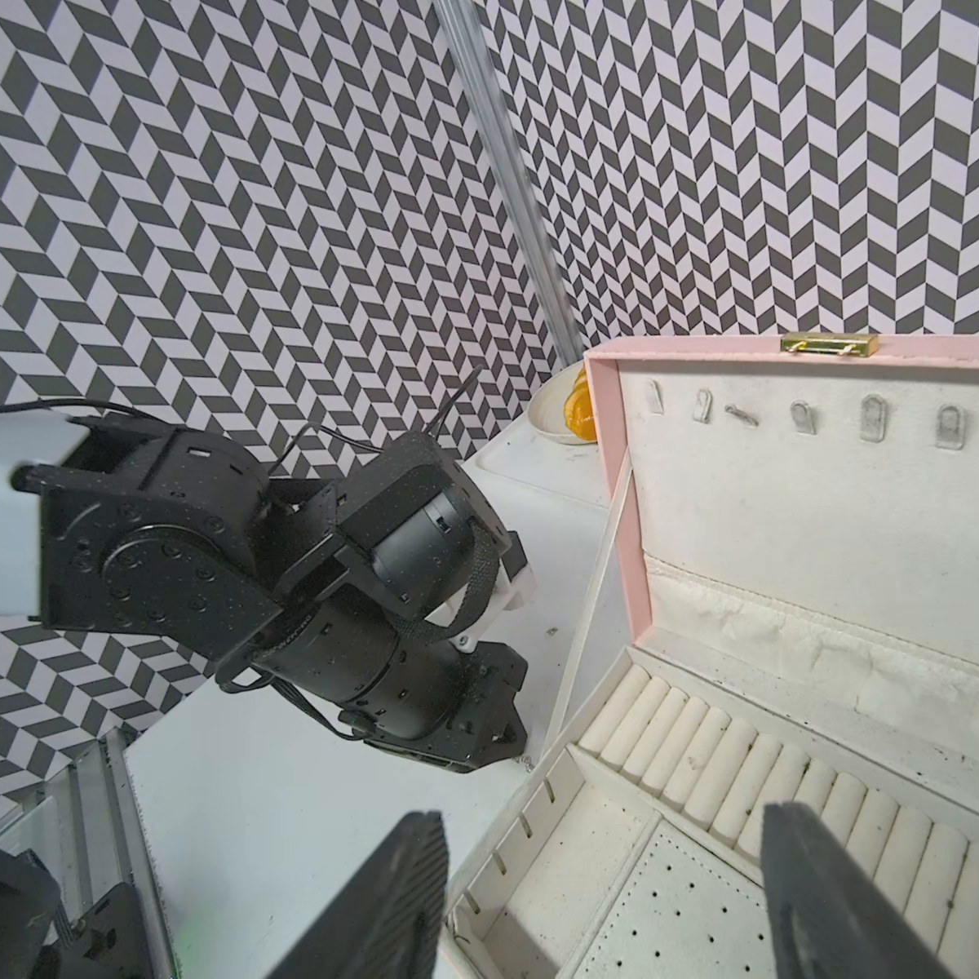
<question>Could you work out how far sideways the hand has to go to line up with the box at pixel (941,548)? Use cm.</question>
<answer>right 14.3</answer>
<question>gripper pushed 5.1cm where it points... still short of the box?</question>
<answer>Yep</answer>
